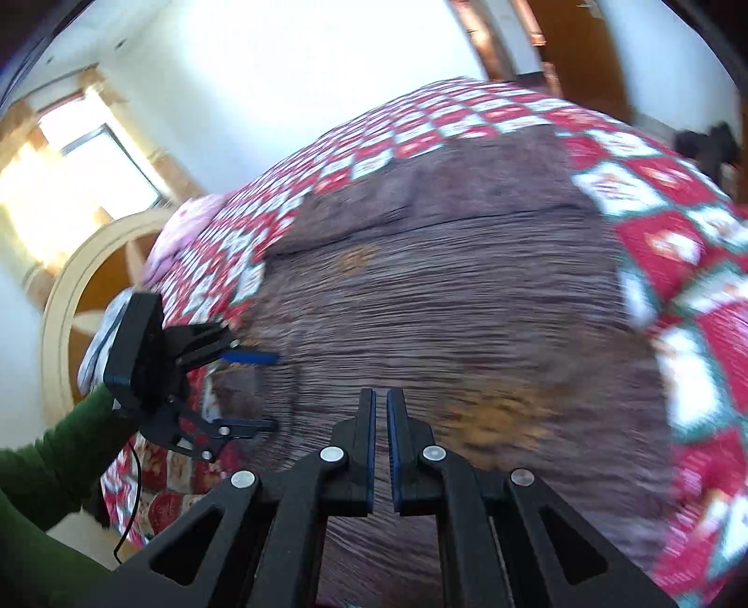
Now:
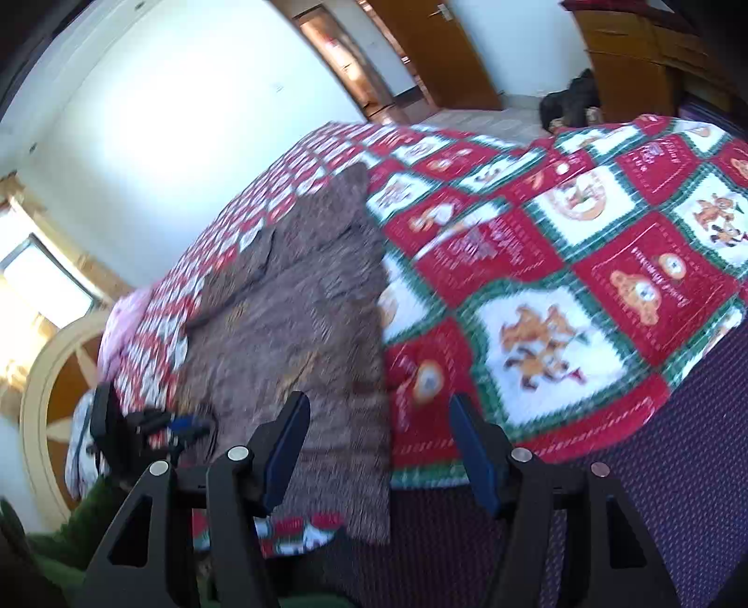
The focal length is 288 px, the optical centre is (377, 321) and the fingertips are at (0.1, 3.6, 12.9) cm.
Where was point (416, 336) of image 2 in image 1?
[705, 440]
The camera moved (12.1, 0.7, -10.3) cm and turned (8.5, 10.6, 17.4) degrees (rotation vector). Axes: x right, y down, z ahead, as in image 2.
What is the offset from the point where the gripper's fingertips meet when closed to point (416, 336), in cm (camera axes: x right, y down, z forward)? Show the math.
In image 1: (705, 440)
Lens distortion: too large to triangulate
Estimated depth: about 18.3 cm
Right of the camera = (x - centre x) * depth / focal length = (416 - 377) * 18.3 / 288 = 2.5 cm
Down from the camera = (y - centre y) * depth / focal length = (336 - 321) * 18.3 / 288 = 1.0 cm
From the fingertips = (right, down, depth) - fingertips = (2.5, 1.0, 18.3) - (0.1, 3.6, 12.9) = (2.4, -2.6, 5.4) cm
Between the fingers? no
